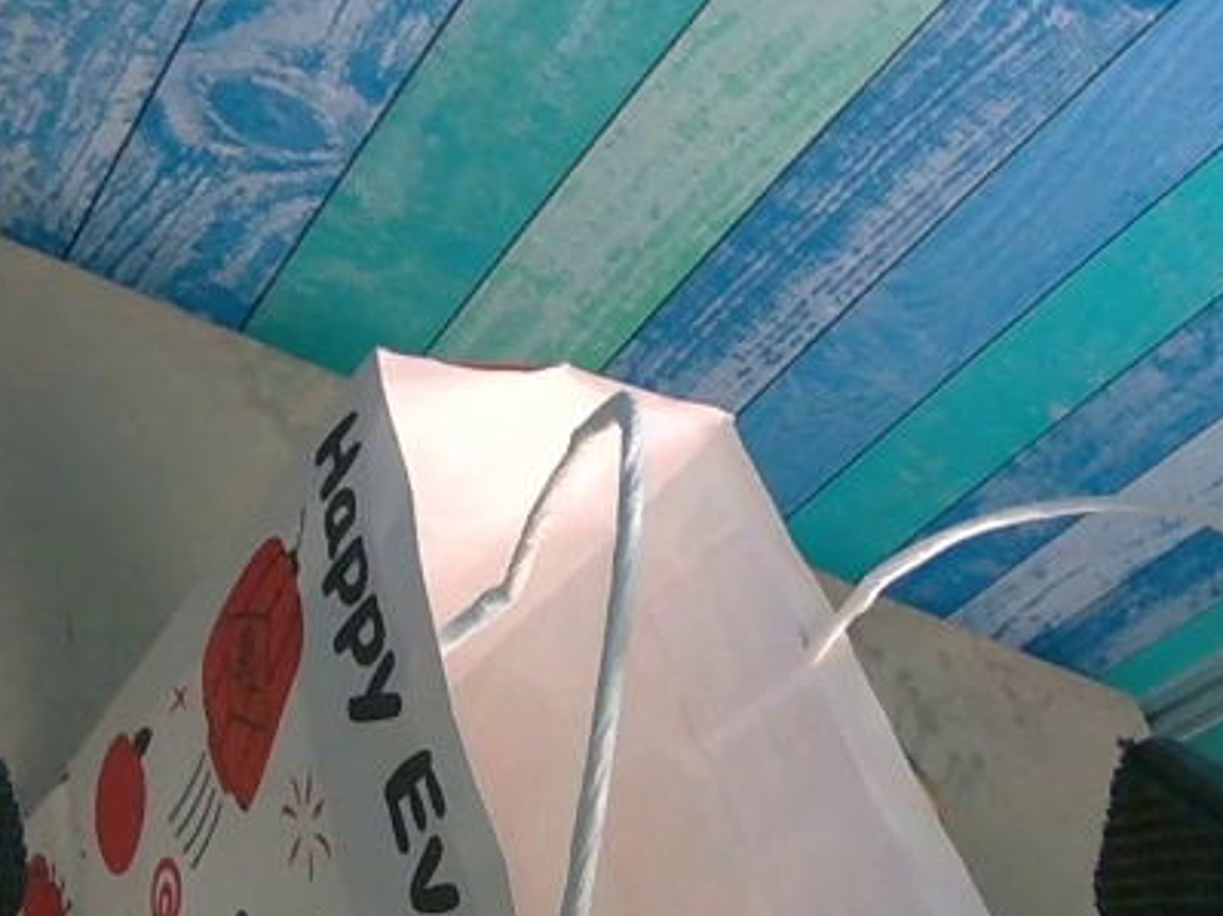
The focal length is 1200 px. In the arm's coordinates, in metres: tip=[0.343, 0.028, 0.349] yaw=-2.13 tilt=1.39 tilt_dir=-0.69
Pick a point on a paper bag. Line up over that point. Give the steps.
Paper bag: pixel (731, 853)
Spot straight below the gripper: below the picture
Offset right in the picture ≈ 0.147 m
Offset up in the picture ≈ 0.107 m
Picture right, in the arm's axes = (cos(yaw), sin(yaw)) = (cos(-2.13), sin(-2.13)) = (-0.531, -0.848)
Picture up, in the arm's axes = (-sin(yaw), cos(yaw)) = (0.848, -0.531)
Move = offset right × picture right + offset up × picture up = 0.147 × (-0.531, -0.848) + 0.107 × (0.848, -0.531) = (0.013, -0.181) m
Target = tip + move = (0.343, 0.028) + (0.013, -0.181) = (0.356, -0.153) m
Length of the move = √(0.013² + (-0.181)²) = 0.181 m
Lined up already (within 0.02 m)? 0.181 ≥ 0.02, so no
